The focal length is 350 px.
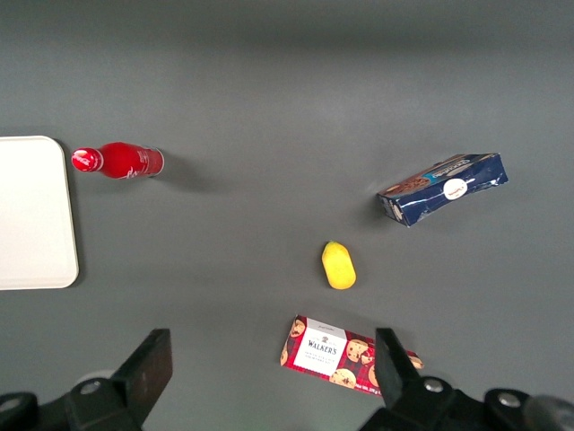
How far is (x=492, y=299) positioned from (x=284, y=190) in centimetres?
42.3

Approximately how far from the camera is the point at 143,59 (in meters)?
0.566

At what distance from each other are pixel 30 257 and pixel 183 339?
30.8 centimetres

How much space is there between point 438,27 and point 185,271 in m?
0.592

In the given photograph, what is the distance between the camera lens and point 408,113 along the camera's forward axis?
1.891ft

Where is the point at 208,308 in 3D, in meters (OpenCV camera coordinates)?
(-0.149, 0.167, 0.623)

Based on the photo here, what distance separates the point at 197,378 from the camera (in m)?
0.641

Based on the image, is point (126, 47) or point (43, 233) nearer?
point (126, 47)

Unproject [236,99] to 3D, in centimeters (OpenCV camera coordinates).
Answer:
(-9.1, -19.5, 57.5)

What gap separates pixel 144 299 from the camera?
0.621 meters

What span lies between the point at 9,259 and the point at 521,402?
0.768 metres

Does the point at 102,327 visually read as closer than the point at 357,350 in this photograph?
No

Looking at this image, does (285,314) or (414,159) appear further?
(285,314)

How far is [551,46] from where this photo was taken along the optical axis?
55.9 centimetres

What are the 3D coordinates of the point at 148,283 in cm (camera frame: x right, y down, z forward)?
(-25.6, 12.1, 61.8)

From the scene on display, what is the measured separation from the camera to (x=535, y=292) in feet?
2.017

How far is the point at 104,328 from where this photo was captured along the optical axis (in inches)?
24.68

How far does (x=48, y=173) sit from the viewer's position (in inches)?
23.21

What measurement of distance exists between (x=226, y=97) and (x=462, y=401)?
0.563 m

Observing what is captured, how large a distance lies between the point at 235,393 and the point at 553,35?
32.54 inches

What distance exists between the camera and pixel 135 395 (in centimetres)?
10.9
